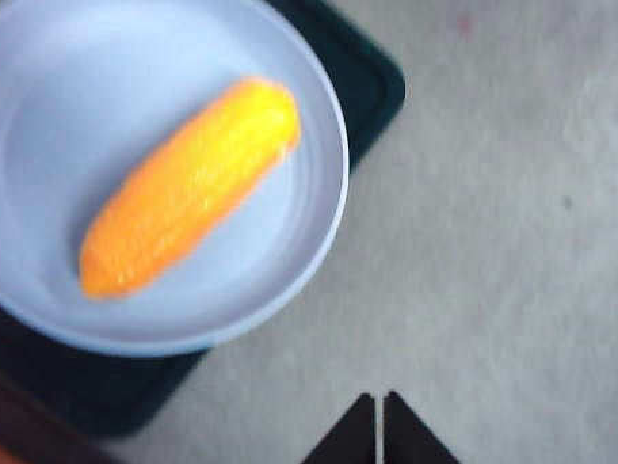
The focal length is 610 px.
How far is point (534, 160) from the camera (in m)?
0.403
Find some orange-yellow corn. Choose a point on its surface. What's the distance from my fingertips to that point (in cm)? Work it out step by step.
Where the fingertips would meet: pixel (385, 409), depth ≈ 12.3 cm
Orange-yellow corn: pixel (187, 185), depth ≈ 30.6 cm
Ahead = object depth - fingertip depth = 30.6 - 12.3 = 18.3 cm
Right of the fingertips ≈ -9.6 cm
Down from the fingertips ≈ -6.7 cm
Straight-line distance = √(ahead² + right² + down²) = √(18.3² + (-9.6)² + (-6.7)²) = 21.7 cm
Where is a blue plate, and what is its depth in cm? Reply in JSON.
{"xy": [60, 71], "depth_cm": 33.8}
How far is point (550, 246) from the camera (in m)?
0.395
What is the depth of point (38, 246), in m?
0.318
